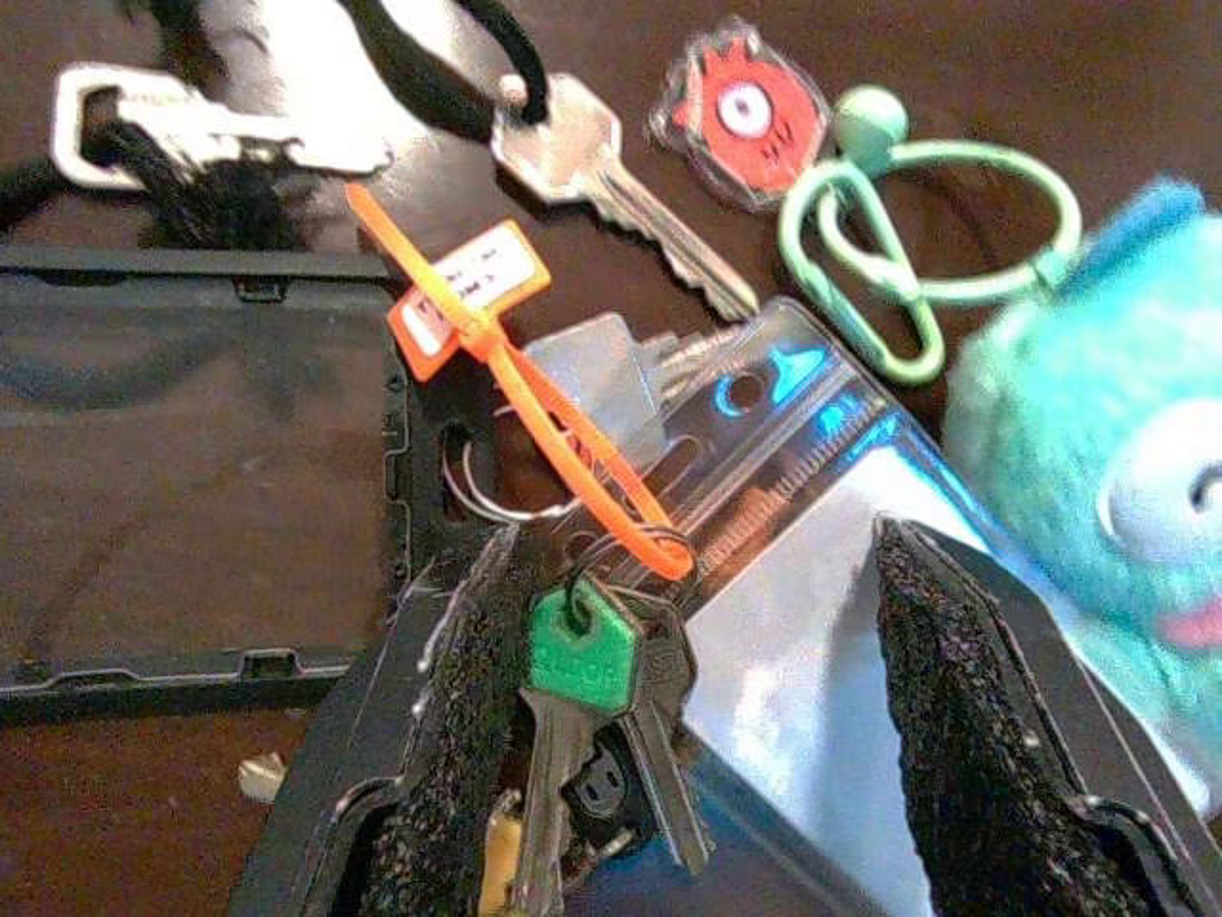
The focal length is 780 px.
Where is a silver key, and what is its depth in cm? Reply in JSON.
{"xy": [566, 157], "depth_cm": 15.2}
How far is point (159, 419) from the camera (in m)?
0.13
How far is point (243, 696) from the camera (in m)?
0.12
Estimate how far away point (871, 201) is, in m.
0.16
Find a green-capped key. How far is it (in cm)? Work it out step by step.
Pixel: (579, 663)
Edge pixels: (574, 700), (594, 581)
Span in the image = √((594 − 574)² + (700 − 581)²) = 121 px
Physical span ≈ 1.7 cm
Depth = focal length × physical span / span in the image = 780 × 1.7 / 121 = 11.0 cm
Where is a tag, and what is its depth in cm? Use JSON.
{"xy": [493, 272], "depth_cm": 12.5}
